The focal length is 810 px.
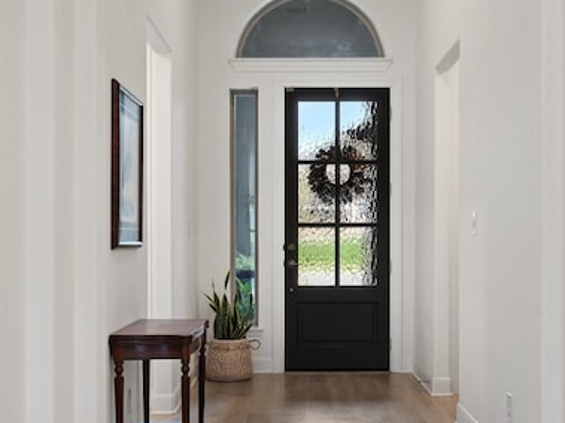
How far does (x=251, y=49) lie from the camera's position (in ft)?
21.5

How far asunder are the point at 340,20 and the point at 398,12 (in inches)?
18.5

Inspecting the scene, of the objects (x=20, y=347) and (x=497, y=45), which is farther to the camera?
(x=497, y=45)

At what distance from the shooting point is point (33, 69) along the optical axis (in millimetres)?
2628

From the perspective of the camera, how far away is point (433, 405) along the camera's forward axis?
5200mm

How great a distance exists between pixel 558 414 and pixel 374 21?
14.4 ft

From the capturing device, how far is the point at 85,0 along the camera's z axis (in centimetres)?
290

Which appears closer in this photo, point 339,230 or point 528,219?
point 528,219

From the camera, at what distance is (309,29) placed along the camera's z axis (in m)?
6.54

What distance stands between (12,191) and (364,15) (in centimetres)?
456

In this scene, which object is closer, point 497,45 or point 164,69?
point 497,45

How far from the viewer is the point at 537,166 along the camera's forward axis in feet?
9.53

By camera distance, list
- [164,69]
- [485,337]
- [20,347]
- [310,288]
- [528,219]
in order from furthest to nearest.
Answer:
[310,288], [164,69], [485,337], [528,219], [20,347]

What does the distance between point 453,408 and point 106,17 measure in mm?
3298

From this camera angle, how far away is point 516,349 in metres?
3.45

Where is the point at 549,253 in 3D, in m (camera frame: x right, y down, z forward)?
(0.94, 0.15, 2.80)

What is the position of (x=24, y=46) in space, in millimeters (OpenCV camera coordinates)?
(-822, -525, 2617)

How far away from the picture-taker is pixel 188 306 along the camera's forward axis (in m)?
5.78

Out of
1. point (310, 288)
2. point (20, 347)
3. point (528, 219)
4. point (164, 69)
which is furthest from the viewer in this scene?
point (310, 288)

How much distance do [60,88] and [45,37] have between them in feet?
0.56

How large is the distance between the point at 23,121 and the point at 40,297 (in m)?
0.57

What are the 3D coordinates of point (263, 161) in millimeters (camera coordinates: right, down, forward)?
(-153, -397, 6452)

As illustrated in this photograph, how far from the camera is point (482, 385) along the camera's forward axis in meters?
4.14
